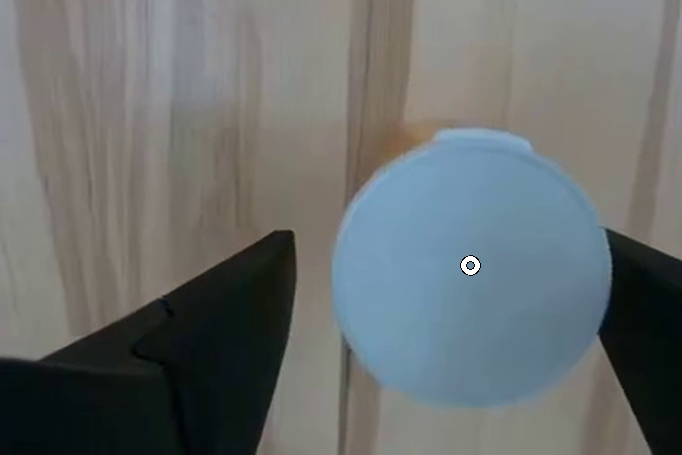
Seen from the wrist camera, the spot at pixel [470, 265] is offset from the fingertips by 3 millimeters to the right.
